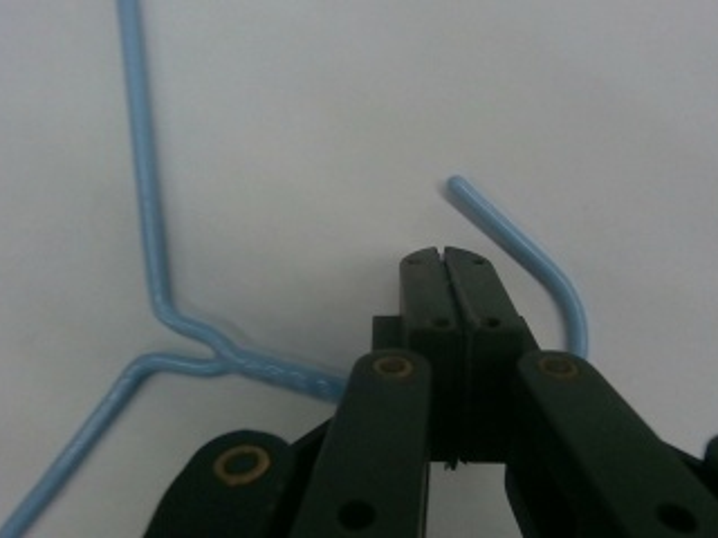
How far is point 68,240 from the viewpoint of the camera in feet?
0.402

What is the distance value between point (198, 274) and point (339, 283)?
0.034 meters

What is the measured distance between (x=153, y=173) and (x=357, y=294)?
5.8 centimetres

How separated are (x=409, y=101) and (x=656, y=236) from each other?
0.224 ft

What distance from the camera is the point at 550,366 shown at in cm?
7.0

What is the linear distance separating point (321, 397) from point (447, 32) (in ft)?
0.311

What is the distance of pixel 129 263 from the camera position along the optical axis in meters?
0.121

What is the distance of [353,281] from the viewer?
116 millimetres

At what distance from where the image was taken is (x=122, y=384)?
4.62 inches

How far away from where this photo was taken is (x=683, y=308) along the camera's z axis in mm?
109

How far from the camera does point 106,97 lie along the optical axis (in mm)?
125

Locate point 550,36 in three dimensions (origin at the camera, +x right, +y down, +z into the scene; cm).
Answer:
(4.8, -5.8, 11.9)

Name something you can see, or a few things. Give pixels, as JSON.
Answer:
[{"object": "hanger", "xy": [142, 169]}]

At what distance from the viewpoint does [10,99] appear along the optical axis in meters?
0.127

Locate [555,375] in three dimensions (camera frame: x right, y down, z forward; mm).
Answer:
(28, 15, 68)
